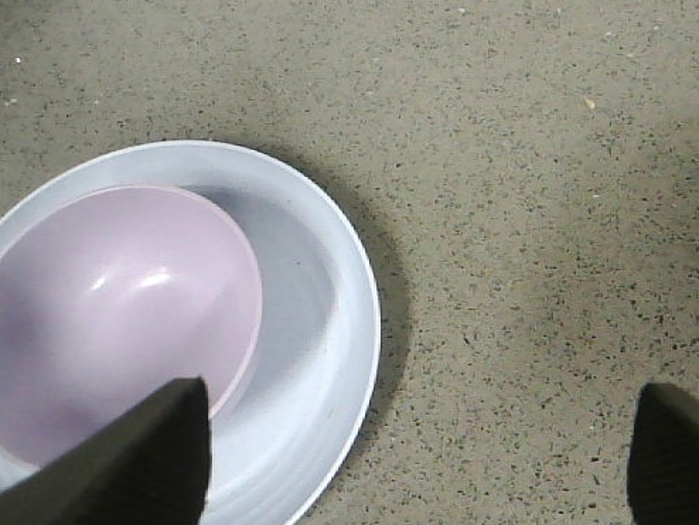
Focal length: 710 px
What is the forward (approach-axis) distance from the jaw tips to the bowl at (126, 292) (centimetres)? 23.2 centimetres or so.
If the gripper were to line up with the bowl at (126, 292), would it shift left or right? The bowl at (126, 292)? left.
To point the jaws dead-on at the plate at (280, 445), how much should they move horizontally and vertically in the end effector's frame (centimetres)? Shift 6.7 centimetres left and 13.1 centimetres down.
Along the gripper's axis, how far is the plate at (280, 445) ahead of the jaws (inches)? 6.8 inches along the approach axis.
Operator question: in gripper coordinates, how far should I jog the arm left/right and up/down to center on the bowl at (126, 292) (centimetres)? Go 15.2 centimetres left and 7.9 centimetres down.
